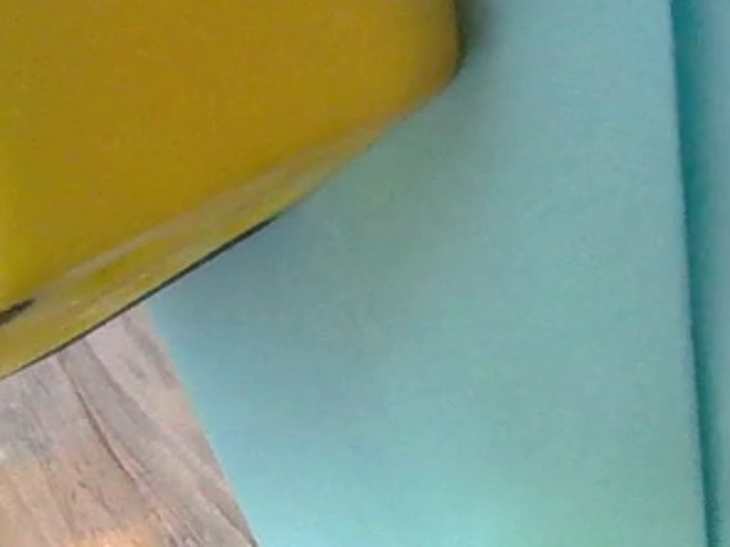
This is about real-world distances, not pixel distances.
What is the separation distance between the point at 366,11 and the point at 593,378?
3.3 cm

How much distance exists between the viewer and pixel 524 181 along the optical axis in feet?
0.25

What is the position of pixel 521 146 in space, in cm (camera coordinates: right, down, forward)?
(1.3, -1.0, 7.6)

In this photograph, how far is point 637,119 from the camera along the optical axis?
0.221 feet

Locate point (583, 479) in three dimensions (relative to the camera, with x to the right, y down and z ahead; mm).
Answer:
(18, 17, 78)

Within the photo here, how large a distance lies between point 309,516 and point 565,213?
6.0 centimetres

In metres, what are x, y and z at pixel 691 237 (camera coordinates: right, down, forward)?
(0.023, -0.003, 0.066)

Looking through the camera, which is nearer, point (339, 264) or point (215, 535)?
point (339, 264)

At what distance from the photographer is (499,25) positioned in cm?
7.6

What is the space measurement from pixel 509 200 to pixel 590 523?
0.03 metres

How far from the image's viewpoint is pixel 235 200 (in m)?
0.07

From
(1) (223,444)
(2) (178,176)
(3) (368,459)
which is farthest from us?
(1) (223,444)

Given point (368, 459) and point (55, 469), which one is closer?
point (368, 459)

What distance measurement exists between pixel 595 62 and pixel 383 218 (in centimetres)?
3.0

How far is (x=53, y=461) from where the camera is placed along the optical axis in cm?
19.3

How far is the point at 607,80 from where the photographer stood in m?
0.07

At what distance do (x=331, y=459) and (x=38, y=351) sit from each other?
0.129ft

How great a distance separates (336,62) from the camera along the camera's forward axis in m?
0.07

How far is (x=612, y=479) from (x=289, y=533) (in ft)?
0.19

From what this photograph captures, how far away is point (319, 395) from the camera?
0.11 m

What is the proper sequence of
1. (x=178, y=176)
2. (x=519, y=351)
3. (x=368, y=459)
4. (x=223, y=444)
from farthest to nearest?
(x=223, y=444) → (x=368, y=459) → (x=519, y=351) → (x=178, y=176)

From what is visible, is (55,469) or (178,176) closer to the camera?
(178,176)

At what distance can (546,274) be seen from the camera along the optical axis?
3.04 inches
